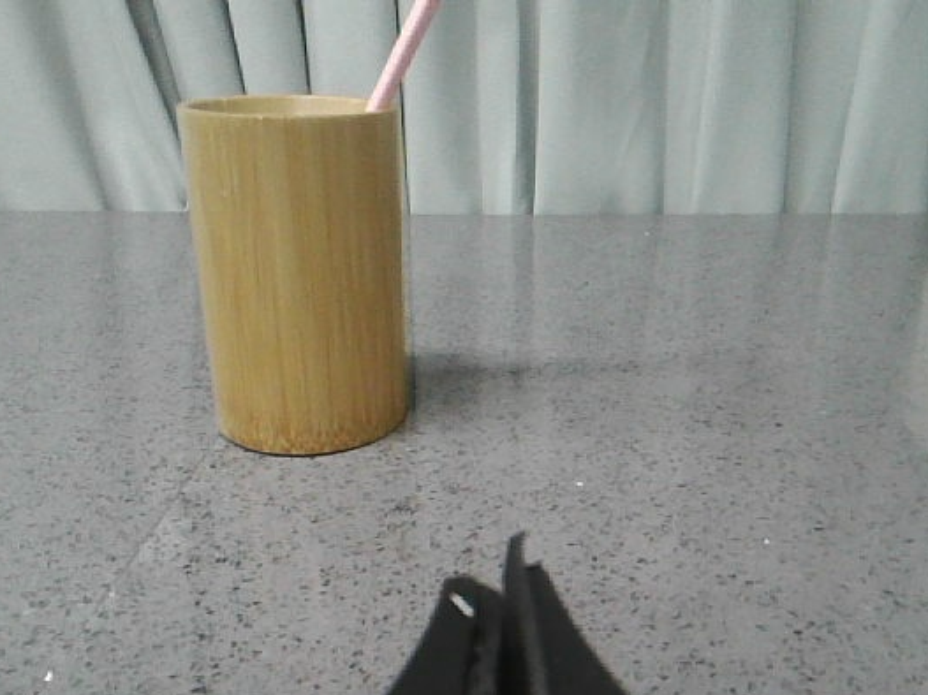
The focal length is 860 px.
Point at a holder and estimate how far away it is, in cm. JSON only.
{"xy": [298, 275], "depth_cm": 31.6}
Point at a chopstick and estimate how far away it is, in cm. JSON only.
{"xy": [402, 53], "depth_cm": 32.4}
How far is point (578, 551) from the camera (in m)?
0.29
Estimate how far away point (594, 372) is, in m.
0.43
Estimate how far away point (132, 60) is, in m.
0.69
